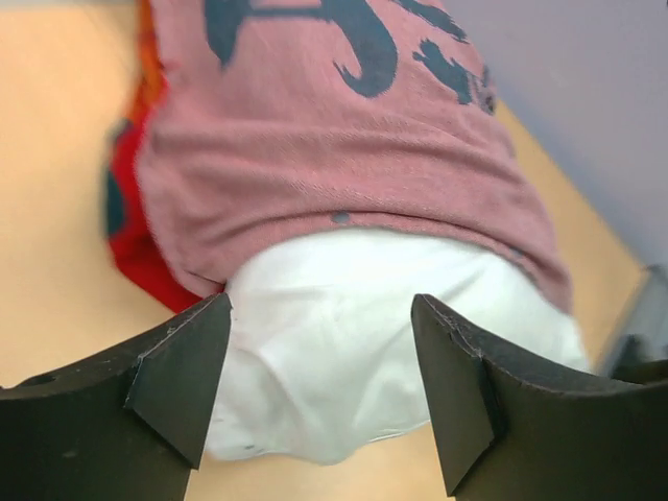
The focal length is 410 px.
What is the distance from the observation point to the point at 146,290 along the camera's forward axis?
32.6 cm

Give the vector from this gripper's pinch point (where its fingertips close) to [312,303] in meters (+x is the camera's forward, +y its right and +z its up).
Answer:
(0.090, -0.009, -0.011)

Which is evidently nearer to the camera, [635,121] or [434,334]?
[434,334]

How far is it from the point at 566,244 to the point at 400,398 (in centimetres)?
50.1

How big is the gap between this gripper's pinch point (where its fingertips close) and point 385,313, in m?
0.11

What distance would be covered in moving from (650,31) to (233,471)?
785 millimetres

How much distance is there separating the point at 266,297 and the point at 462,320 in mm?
155

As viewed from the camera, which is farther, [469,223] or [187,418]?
[469,223]

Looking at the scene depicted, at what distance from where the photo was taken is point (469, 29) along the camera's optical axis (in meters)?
0.77

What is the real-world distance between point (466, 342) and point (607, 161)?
77.7cm

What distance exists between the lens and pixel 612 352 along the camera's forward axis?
21.61 inches

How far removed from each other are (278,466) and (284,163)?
0.23 m

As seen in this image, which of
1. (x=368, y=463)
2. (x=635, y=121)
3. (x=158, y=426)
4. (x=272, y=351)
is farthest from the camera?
(x=635, y=121)

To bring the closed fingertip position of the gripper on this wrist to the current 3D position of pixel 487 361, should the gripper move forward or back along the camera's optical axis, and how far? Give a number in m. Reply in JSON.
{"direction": "back", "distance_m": 0.066}

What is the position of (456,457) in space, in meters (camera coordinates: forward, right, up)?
(0.100, 0.029, -0.050)

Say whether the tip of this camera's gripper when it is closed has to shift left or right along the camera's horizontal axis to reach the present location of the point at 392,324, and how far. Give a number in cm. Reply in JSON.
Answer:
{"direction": "right", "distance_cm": 3.9}

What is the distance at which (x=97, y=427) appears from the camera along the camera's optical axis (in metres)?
0.07

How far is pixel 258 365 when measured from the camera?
0.23 meters

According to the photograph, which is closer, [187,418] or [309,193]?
[187,418]

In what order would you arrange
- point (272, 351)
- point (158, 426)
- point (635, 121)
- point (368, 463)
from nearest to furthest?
point (158, 426) → point (272, 351) → point (368, 463) → point (635, 121)

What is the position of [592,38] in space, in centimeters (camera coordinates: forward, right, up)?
(64.5, 40.6, 34.8)

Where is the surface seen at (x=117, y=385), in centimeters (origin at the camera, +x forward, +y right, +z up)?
(7.5, -4.1, -2.4)

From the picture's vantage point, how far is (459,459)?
98 mm

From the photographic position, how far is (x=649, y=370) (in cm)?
55.5

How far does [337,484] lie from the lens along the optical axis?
12.91 inches

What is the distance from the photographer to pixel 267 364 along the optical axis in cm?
22.8

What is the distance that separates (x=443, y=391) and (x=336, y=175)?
18.9 centimetres
